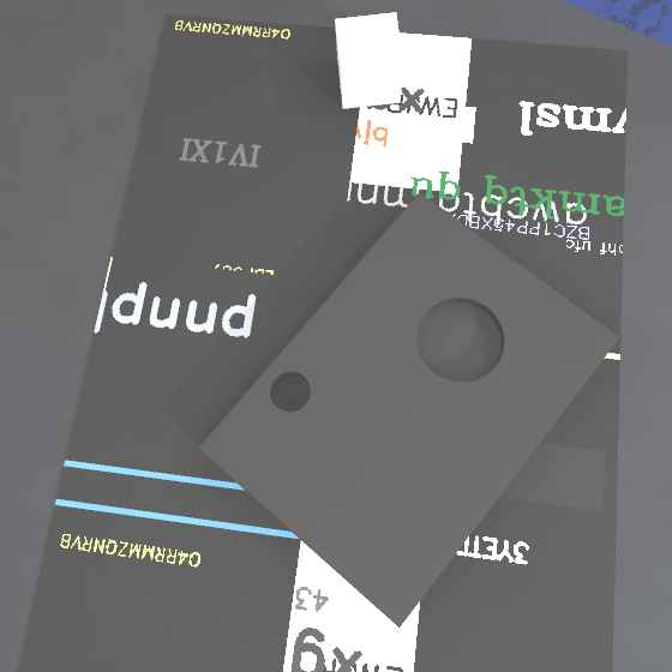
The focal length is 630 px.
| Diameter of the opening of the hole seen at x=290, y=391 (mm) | 21 |
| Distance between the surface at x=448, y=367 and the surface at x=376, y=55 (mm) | 174 |
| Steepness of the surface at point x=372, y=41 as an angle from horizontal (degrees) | 0 |
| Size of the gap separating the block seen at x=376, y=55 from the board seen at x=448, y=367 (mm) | 66 |
